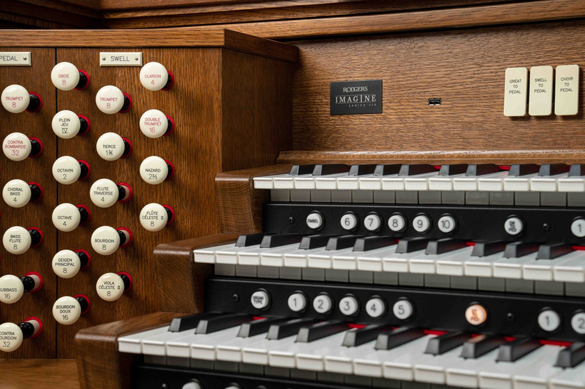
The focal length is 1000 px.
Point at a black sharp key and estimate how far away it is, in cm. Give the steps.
Location: (221, 322)
Endpoints: (195, 330), (253, 317)
Span in the image = sqrt((253 - 195)^2 + (330 - 317)^2) = 59 px
Actual span ≈ 6.0 cm
Distance from the camera = focal length * actual span / span in the image = 1000 * 6.0 / 59 = 101.7 cm
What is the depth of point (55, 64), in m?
1.20
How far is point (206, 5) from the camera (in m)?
1.35
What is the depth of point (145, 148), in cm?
119.6
